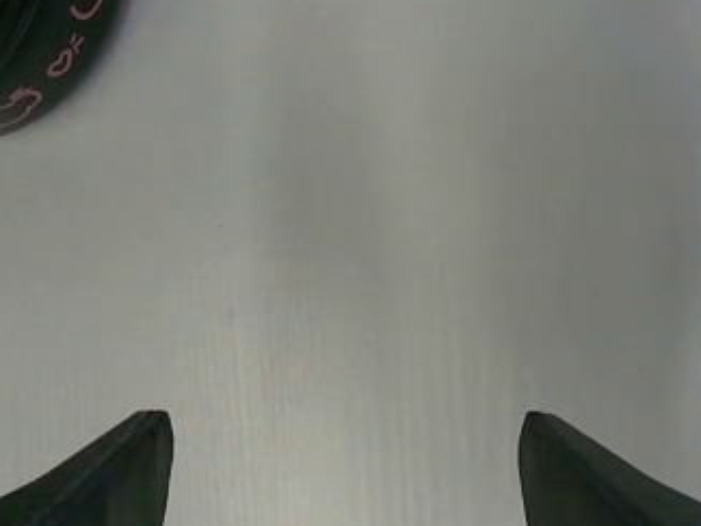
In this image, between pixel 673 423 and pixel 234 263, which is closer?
pixel 673 423

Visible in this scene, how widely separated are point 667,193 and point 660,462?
0.252ft

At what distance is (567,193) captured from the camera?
9.65 inches

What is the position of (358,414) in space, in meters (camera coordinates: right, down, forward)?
(0.002, 0.047, 0.262)

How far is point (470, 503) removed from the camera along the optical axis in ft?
0.835

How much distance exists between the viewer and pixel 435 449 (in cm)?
25.7

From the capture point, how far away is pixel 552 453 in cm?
12.5

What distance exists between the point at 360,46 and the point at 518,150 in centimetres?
5.7

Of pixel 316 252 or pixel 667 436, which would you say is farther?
pixel 316 252

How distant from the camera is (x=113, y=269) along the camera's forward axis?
0.280 m

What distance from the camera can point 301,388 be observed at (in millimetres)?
266

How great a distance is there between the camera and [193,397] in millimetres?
275

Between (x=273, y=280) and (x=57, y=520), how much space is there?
0.578 ft

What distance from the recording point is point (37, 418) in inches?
11.37

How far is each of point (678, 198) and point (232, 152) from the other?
133mm

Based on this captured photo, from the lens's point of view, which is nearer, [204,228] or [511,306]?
[511,306]

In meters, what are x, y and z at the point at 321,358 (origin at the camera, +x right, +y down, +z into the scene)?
(-0.009, 0.030, 0.264)

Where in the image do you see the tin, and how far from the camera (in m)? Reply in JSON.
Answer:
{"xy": [53, 35], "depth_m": 0.248}
